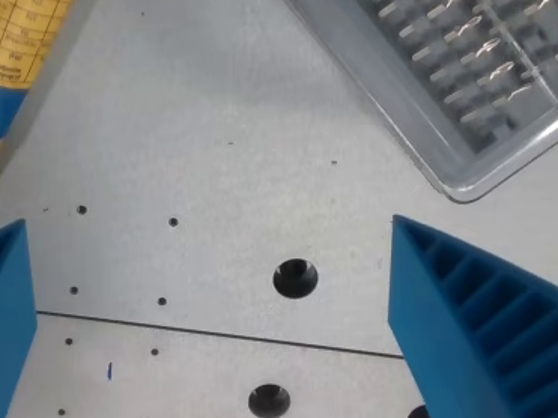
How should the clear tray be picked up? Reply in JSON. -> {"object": "clear tray", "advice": "Grip it gently by the rim and keep it level so nothing inside spills."}
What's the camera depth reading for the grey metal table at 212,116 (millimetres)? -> The depth of the grey metal table at 212,116 is 342 mm.
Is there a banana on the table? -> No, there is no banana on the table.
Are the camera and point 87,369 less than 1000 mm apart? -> Yes
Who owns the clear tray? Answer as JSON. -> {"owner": null, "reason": "The photo can't show who owns it."}
